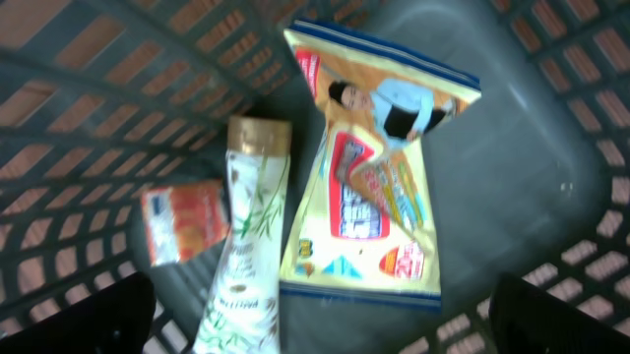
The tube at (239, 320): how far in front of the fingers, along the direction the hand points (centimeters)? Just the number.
11
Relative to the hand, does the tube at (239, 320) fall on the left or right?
left
